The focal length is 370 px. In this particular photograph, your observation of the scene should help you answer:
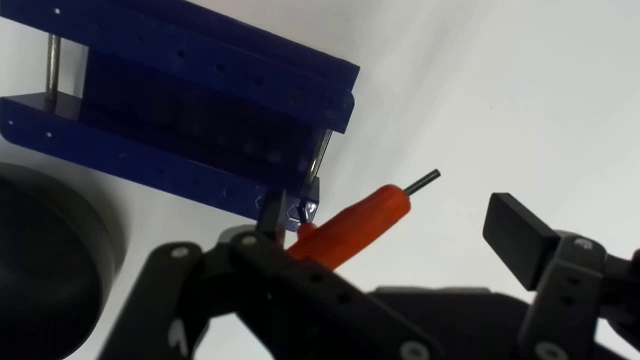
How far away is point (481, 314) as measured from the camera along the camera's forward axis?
8.5cm

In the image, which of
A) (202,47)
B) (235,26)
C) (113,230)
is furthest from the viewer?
(113,230)

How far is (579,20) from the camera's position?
26.8 cm

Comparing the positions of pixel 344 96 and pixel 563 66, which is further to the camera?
pixel 563 66

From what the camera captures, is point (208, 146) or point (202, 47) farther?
point (208, 146)

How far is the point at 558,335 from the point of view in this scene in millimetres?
70

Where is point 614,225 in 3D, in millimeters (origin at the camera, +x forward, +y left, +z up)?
(318, -253, -38)

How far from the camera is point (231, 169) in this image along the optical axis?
0.260 m

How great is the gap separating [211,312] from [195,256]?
0.061ft

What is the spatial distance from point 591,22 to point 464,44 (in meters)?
0.092

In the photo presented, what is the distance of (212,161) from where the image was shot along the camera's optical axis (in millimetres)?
260

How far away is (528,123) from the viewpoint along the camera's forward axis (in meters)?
0.292

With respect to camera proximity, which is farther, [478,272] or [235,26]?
[478,272]

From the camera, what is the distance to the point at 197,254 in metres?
0.104

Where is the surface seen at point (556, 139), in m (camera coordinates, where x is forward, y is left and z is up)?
(0.296, -0.188, 0.034)

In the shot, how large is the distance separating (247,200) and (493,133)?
20.0 centimetres

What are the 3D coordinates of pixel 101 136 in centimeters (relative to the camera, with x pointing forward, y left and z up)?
(24.1, 14.5, 3.0)

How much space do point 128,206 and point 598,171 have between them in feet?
1.302

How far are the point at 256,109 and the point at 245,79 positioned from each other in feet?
0.188

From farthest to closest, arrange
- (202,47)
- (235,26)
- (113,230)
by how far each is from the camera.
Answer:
1. (113,230)
2. (235,26)
3. (202,47)

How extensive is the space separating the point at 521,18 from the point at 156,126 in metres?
0.284

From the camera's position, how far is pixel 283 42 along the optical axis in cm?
26.7

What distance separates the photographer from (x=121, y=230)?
0.324 metres
